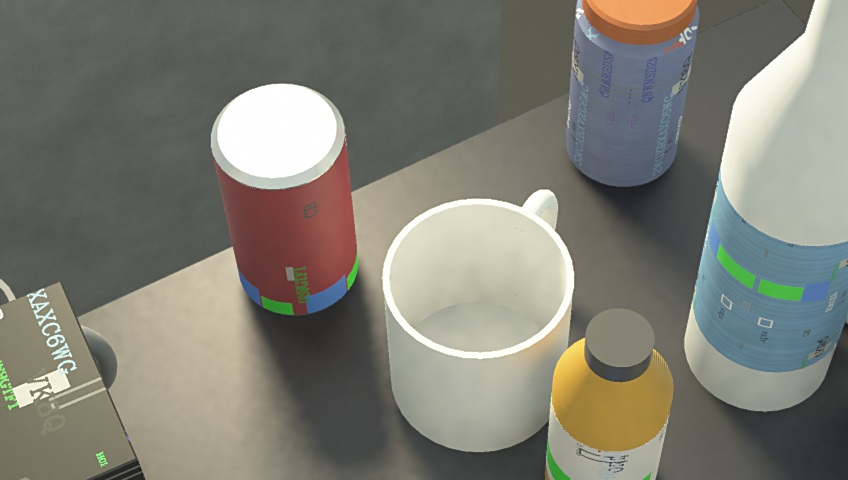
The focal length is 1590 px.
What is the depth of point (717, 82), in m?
0.949
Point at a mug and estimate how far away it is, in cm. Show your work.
Pixel: (478, 306)
Opposite edges: (471, 199), (492, 450)
Size in the image = √((492 - 471)² + (450 - 199)²) = 252 px
Physical size ≈ 12.9 cm
Depth = focal length × physical size / size in the image = 1590 × 12.9 / 252 = 81.4 cm
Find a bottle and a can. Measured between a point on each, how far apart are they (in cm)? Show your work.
Bottle: at (609, 403), depth ≈ 70.3 cm
Can: at (287, 197), depth ≈ 77.1 cm
Difference in the image plane ≈ 17.5 cm
Depth difference = 77.1 - 70.3 = 6.8 cm
Distance = √(difference in the image plane² + depth difference²) = √(17.5² + 6.8²) = 18.8 cm
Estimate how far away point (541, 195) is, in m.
0.805
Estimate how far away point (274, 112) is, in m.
0.786
